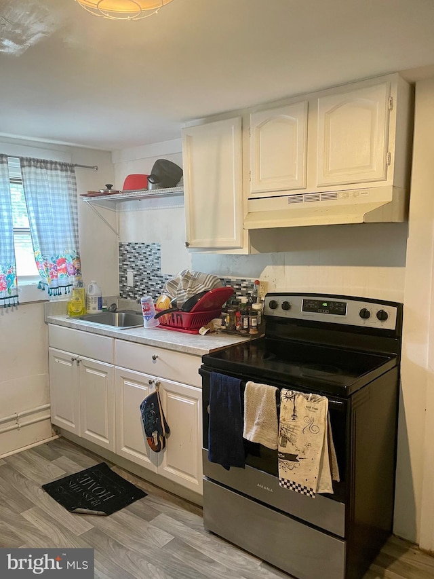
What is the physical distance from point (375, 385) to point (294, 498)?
0.58 meters

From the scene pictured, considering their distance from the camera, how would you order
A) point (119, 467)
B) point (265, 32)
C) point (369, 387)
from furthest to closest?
point (119, 467), point (369, 387), point (265, 32)

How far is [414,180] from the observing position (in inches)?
78.5

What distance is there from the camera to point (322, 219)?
2021 mm

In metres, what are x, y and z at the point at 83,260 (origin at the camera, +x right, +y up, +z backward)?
(-1.02, 0.22, -3.40)

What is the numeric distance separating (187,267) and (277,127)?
124cm

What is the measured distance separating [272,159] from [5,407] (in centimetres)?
238

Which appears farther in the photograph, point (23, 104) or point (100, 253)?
point (100, 253)

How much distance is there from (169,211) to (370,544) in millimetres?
2341

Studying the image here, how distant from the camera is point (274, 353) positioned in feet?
7.24

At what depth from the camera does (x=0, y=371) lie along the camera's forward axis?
2988 mm

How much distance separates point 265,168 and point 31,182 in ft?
5.46

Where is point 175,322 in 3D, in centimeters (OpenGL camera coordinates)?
(-25, -20, -269)

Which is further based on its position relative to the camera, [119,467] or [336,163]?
[119,467]

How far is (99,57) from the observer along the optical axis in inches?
66.1

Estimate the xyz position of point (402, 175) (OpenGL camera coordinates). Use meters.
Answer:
(0.83, 0.51, -2.00)

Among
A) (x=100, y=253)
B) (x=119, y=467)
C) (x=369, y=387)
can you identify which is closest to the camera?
(x=369, y=387)

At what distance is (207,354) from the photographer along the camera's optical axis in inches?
85.7

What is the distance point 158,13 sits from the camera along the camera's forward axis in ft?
4.47

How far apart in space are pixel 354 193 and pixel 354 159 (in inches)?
5.7

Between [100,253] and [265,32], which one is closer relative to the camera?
[265,32]

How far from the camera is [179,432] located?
7.80 feet

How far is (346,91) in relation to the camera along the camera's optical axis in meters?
1.99
